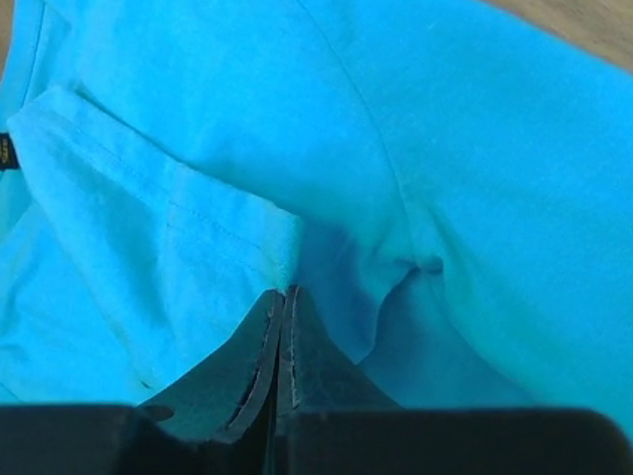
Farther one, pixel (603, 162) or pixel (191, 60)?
Pixel (191, 60).
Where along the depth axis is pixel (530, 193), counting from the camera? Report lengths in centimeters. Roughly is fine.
16 centimeters.
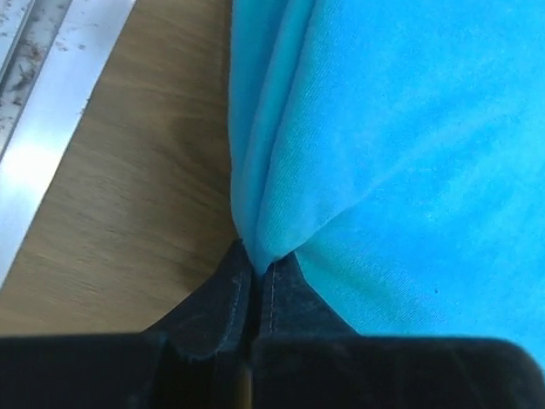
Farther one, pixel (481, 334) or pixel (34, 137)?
Pixel (481, 334).
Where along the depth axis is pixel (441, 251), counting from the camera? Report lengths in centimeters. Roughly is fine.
15 centimeters.
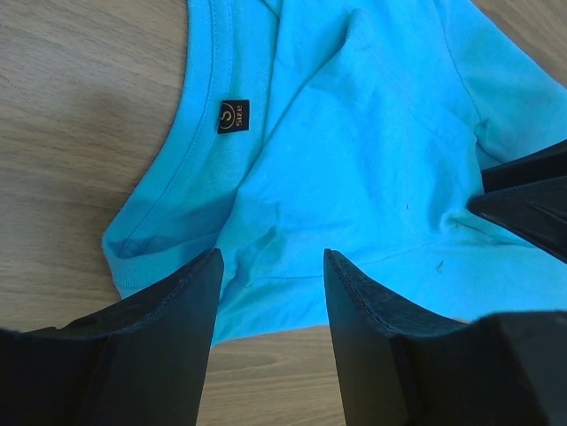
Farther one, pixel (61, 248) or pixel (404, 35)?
Pixel (404, 35).
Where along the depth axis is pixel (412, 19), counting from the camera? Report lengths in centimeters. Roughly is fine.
22 centimeters.
